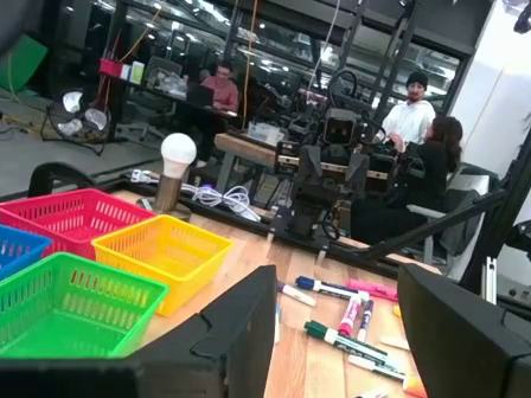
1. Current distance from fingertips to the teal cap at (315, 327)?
39 cm
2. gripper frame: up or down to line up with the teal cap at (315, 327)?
down
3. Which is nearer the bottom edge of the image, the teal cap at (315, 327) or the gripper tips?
the teal cap at (315, 327)
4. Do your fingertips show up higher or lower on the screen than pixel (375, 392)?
higher
